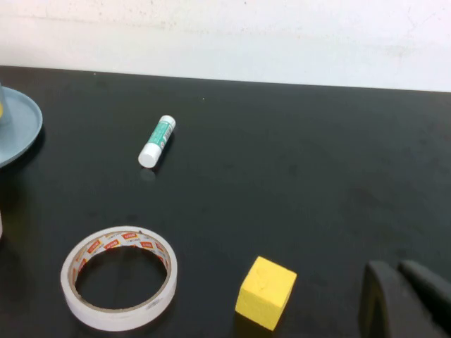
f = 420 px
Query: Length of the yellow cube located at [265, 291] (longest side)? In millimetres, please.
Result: 50 millimetres
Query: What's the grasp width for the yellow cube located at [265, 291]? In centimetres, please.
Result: 3.6 centimetres
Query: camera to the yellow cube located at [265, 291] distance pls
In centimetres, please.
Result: 32.6 centimetres
